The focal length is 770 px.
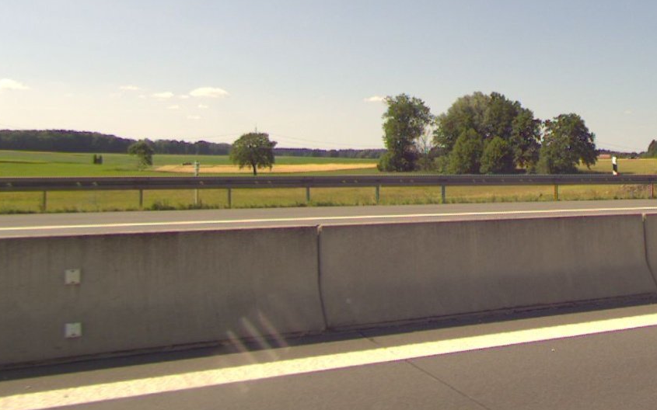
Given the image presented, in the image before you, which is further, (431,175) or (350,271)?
(431,175)

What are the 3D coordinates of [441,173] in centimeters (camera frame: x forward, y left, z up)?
(2167, -323, 85)

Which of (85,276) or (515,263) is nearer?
(85,276)

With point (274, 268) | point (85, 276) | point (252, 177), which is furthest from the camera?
point (252, 177)

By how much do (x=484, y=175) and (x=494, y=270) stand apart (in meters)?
15.7

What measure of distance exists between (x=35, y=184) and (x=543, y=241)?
13.9 meters

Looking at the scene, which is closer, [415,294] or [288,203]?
[415,294]

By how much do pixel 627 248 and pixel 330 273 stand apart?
3.17 meters

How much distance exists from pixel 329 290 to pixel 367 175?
1466 cm

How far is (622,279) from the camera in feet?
23.8

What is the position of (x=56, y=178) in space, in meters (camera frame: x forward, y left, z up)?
(18.40, 5.91, 0.60)

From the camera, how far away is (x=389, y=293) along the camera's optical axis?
644cm

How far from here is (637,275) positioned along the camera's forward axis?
734 centimetres

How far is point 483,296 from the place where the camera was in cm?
670

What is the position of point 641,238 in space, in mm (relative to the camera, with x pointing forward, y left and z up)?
(7514, -3207, -343)

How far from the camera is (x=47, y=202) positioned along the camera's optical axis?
1914 cm

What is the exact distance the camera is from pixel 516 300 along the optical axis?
22.1 ft

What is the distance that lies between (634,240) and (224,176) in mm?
13405

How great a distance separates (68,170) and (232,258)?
13.1 m

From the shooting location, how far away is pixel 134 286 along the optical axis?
5.79m

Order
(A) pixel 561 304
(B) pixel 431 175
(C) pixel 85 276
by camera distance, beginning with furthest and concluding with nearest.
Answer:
(B) pixel 431 175
(A) pixel 561 304
(C) pixel 85 276

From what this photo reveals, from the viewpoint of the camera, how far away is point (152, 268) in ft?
19.3

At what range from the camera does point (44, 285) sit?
5621mm
